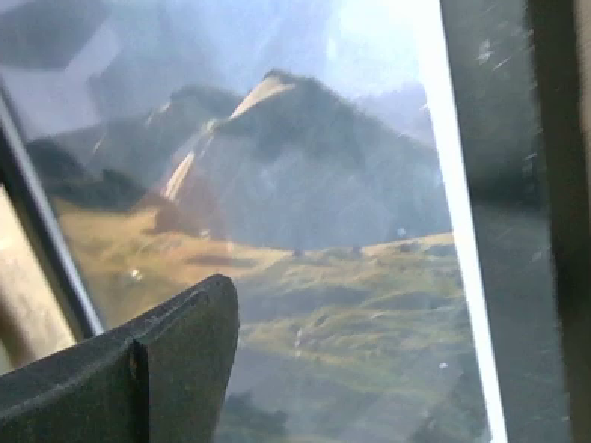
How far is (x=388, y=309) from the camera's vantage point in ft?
0.668

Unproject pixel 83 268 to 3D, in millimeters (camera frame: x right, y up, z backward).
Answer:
(-116, -27, -404)

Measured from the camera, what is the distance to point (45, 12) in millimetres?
294

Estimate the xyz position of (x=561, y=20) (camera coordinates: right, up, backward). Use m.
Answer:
(0.051, 0.039, -0.118)

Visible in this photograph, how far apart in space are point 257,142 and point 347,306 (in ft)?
0.201

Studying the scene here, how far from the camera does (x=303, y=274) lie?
232 millimetres

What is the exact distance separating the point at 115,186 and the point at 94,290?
0.108 meters

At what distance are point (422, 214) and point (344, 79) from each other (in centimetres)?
4.2

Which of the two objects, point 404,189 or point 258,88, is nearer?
point 404,189

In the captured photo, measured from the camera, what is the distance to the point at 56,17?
0.287 m

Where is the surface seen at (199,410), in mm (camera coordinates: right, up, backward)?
(-17, -36, -131)

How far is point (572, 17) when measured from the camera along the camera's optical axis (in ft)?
0.393

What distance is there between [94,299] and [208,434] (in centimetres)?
28.9

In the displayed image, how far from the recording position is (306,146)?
0.201 metres

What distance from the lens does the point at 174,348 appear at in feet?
0.391

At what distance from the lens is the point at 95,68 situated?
0.282m

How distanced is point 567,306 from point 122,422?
0.302 ft

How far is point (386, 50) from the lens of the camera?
0.523ft

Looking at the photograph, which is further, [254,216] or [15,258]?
[15,258]

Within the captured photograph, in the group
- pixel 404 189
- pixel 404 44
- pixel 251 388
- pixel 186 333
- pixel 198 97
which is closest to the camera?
pixel 186 333

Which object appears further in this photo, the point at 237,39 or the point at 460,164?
the point at 237,39

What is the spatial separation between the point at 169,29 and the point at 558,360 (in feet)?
0.538

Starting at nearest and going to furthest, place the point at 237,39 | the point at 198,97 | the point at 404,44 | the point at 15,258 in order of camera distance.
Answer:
the point at 404,44 → the point at 237,39 → the point at 198,97 → the point at 15,258
